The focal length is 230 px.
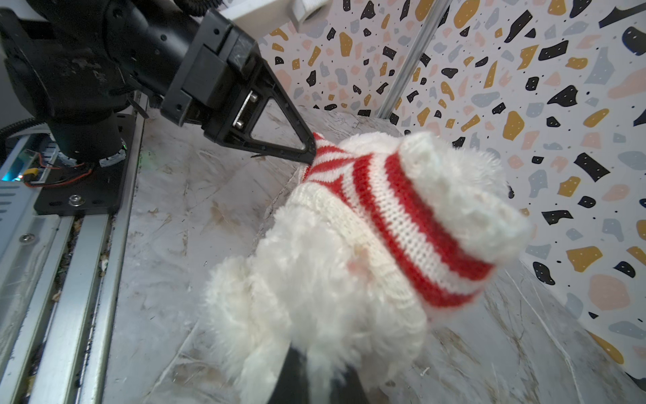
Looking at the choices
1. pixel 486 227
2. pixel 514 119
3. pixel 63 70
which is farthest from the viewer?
pixel 514 119

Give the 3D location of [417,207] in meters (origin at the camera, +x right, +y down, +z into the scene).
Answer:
(0.033, 0.003, 0.076)

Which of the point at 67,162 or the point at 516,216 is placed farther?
the point at 67,162

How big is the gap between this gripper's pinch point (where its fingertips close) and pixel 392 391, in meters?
0.228

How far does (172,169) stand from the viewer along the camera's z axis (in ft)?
1.153

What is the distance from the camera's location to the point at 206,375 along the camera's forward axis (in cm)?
20.7

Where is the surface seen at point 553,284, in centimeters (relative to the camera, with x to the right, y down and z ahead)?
(51.0, 17.2, 49.1)

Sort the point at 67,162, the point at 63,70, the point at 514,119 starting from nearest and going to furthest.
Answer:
the point at 63,70 → the point at 67,162 → the point at 514,119

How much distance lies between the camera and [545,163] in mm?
497

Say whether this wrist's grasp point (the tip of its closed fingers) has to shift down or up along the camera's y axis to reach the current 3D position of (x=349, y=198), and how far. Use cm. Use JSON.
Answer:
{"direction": "up", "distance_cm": 5.1}

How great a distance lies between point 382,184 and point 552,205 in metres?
0.633

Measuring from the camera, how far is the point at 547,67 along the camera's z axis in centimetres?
48.9

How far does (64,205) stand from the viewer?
0.837 feet

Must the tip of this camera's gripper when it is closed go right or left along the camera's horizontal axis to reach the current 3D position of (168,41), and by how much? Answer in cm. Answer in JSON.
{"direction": "left", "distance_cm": 9.4}

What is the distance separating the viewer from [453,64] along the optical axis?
65.3 cm

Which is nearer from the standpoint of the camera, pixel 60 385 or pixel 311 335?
pixel 311 335

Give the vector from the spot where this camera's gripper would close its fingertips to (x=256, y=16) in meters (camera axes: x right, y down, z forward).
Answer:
(-0.041, -0.168, 0.061)

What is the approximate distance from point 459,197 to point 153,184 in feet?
1.231

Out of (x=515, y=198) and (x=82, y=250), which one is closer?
(x=82, y=250)

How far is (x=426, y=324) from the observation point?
7.4 centimetres

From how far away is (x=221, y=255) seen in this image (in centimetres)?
28.6

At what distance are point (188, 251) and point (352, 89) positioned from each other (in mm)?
688

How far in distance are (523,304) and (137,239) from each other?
0.617 m

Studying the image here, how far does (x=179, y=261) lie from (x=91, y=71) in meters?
0.203

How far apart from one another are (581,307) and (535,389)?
0.926 feet

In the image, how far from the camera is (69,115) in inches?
9.70

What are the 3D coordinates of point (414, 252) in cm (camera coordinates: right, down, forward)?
(3.1, 1.6, 7.4)
